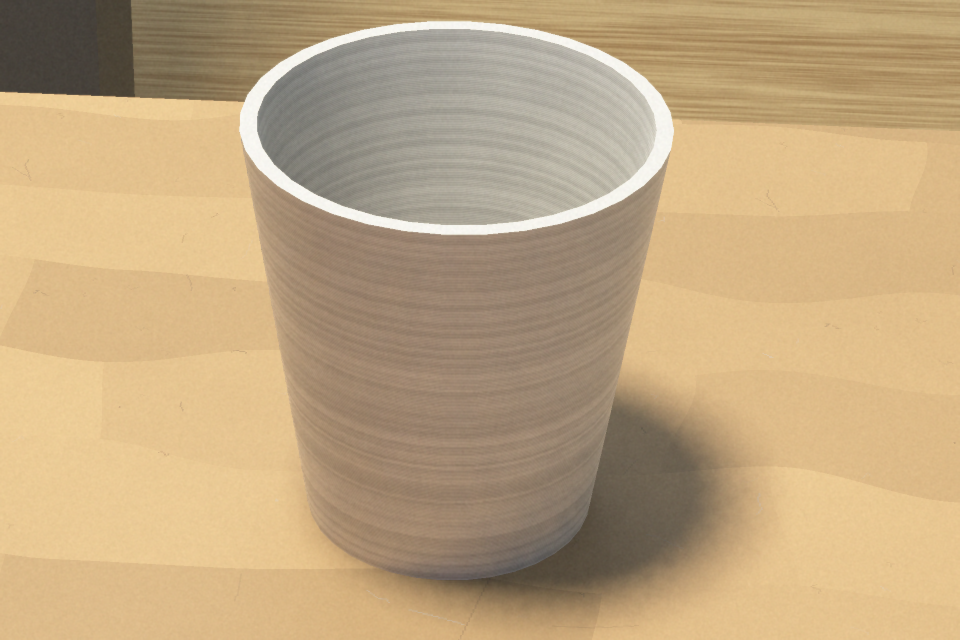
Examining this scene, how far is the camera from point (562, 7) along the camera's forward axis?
2.590 metres

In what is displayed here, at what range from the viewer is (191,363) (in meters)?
0.644

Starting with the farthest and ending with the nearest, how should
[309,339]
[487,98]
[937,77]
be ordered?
[937,77], [487,98], [309,339]

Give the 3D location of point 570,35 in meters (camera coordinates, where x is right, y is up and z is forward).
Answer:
(0.072, 0.225, 2.550)

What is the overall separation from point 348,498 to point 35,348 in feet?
0.317

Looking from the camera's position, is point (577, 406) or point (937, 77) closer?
point (577, 406)

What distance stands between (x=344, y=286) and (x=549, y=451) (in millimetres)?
53

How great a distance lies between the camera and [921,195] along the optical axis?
27.82 inches

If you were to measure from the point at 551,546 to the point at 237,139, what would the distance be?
0.548 ft

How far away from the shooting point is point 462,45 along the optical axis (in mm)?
596

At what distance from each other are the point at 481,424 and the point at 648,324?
10.6cm

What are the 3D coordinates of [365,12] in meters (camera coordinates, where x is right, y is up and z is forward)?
(-0.092, 0.246, 2.575)

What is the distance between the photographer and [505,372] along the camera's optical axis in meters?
0.555

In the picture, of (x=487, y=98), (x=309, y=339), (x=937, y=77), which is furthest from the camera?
(x=937, y=77)

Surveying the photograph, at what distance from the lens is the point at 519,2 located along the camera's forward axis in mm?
2596

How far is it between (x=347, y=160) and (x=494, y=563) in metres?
0.080

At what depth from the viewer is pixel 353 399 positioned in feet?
1.850

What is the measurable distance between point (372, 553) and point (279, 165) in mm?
73

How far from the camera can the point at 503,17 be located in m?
2.573

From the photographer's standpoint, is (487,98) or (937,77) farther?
(937,77)

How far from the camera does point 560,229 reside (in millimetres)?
538

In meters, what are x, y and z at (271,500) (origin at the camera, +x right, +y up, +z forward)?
(-0.039, -0.034, 0.606)
